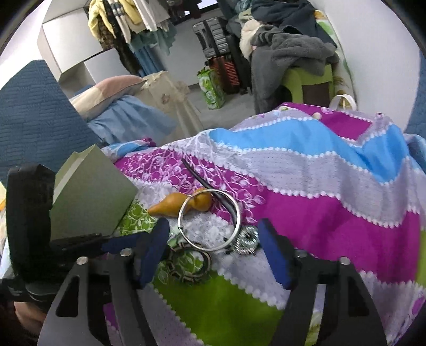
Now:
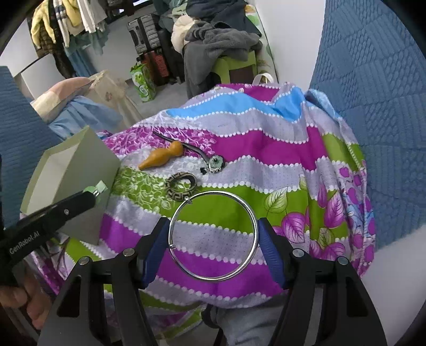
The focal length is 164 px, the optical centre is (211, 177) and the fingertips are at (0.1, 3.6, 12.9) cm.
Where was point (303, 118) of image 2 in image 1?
[400, 185]
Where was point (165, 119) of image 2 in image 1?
[201, 146]
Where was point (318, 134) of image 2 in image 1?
[417, 228]
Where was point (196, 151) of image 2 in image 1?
[230, 209]
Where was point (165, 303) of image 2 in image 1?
out of view
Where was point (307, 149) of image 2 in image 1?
[392, 239]
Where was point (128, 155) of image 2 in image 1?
[146, 186]
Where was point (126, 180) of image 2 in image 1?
[131, 222]
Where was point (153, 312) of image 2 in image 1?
out of view
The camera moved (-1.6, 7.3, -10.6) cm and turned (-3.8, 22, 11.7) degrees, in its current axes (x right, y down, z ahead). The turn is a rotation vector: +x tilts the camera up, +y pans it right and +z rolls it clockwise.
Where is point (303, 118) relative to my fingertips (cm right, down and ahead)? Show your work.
Match in image 1: (400, 185)
Lens distortion: too large to triangulate
Depth by eye ~ 25.0 cm
Right of the camera ~ 16.6 cm
Down from the camera ~ -10.7 cm
From the fingertips = (right, down, depth) - fingertips = (16.6, -10.7, 25.0) - (0.1, 3.6, 12.9) = (16.5, -14.3, 12.1) cm
Between the fingers? no
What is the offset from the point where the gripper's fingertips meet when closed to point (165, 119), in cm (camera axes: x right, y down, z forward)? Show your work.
Match in image 1: (201, 146)
Lens distortion: too large to triangulate
Depth by eye ~ 31.8 cm
Right of the camera ~ -9.6 cm
Down from the camera ~ -12.2 cm
From the fingertips = (right, down, depth) - fingertips = (-9.6, -12.2, 31.8) - (0.1, 3.6, 12.9) = (-9.7, -15.8, 18.9) cm
Between the fingers? no
